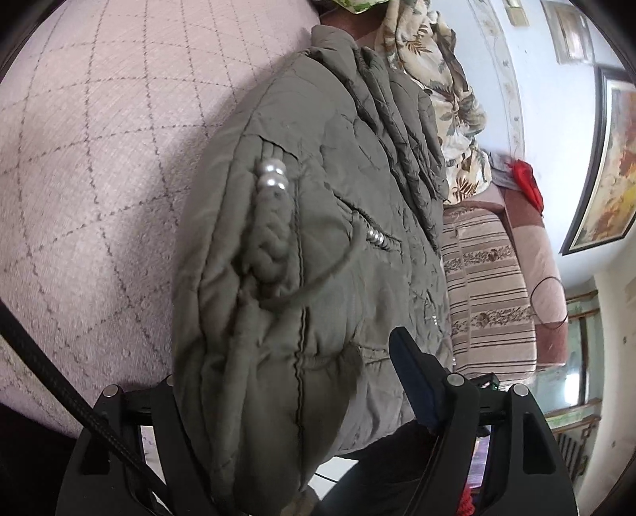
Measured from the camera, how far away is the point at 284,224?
9.5 cm

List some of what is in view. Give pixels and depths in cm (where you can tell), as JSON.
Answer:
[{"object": "olive-green padded jacket", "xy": [326, 206], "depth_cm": 11.9}, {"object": "pink quilted bed cover", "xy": [87, 166]}, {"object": "striped cushion", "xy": [489, 285], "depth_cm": 74.9}, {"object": "leaf-print cloth", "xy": [445, 91], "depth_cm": 52.1}]

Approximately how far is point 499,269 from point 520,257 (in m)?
0.138

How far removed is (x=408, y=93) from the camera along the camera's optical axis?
1.007ft

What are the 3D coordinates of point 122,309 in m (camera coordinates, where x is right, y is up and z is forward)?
(-0.074, -0.016, 0.070)

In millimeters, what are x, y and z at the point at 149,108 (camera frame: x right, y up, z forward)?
(-81, 76, 79)

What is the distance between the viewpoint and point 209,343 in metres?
0.069

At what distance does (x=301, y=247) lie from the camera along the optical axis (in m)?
0.099

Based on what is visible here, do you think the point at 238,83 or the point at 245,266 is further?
the point at 238,83

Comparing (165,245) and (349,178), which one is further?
(349,178)

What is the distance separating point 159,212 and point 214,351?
0.063m

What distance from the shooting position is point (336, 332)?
9.6 centimetres

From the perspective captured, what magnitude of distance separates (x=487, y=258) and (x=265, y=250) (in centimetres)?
99.4

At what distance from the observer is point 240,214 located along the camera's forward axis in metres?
0.089

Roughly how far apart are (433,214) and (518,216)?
2.506ft

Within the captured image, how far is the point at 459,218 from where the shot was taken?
91.4 centimetres

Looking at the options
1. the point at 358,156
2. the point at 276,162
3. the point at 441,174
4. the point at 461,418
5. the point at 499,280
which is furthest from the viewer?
the point at 499,280

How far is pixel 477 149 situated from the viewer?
90.9 centimetres
